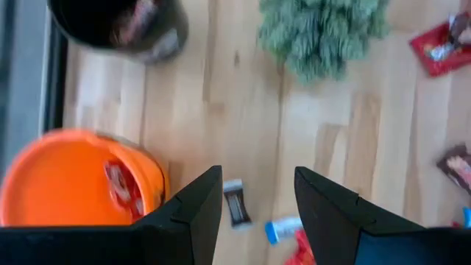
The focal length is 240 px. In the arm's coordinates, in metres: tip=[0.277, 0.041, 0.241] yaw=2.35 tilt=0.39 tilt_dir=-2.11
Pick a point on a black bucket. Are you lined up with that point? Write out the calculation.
Black bucket: pixel (85, 18)
Where the gripper would land: (262, 152)
Error right in the image ≈ -0.226 m
Error up in the image ≈ 0.178 m
Image right, in the arm's axes = (cos(yaw), sin(yaw)) = (cos(2.35), sin(2.35)) = (-0.703, 0.711)
Image up, in the arm's axes = (-sin(yaw), cos(yaw)) = (-0.711, -0.703)
Move = error right · image right + error up · image up = -0.226 · (-0.703, 0.711) + 0.178 · (-0.711, -0.703) = (0.032, -0.286) m
Goal = tip + move = (0.277, 0.041) + (0.032, -0.286) = (0.309, -0.245) m
Length of the move = √(0.032² + (-0.286)²) = 0.288 m
Lined up (within 0.02 m)? 0.288 ≥ 0.02, so no
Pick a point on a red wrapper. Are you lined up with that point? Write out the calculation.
Red wrapper: pixel (434, 39)
Where the gripper would land: (262, 152)
Error right in the image ≈ 0.239 m
Error up in the image ≈ 0.157 m
Image right, in the arm's axes = (cos(yaw), sin(yaw)) = (cos(2.35), sin(2.35)) = (-0.703, 0.711)
Image up, in the arm's axes = (-sin(yaw), cos(yaw)) = (-0.711, -0.703)
Move = error right · image right + error up · image up = 0.239 · (-0.703, 0.711) + 0.157 · (-0.711, -0.703) = (-0.280, 0.060) m
Goal = tip + move = (0.277, 0.041) + (-0.280, 0.060) = (-0.003, 0.101) m
Length of the move = √((-0.280)² + 0.060²) = 0.286 m
Lined up (within 0.02 m)? 0.286 ≥ 0.02, so no
